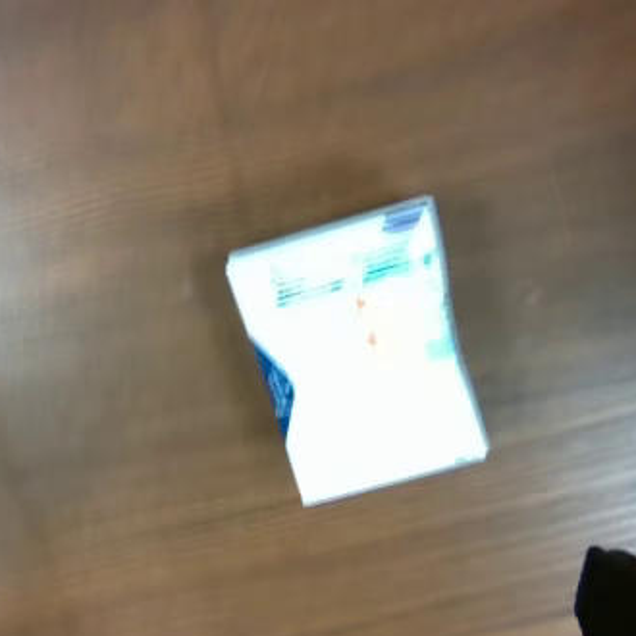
The picture puts the white Panadol box at a depth of 239 millimetres.
A gripper closing on the white Panadol box needs an opening of about 76 millimetres.
A ruler laid along the white Panadol box would read about 110 millimetres.
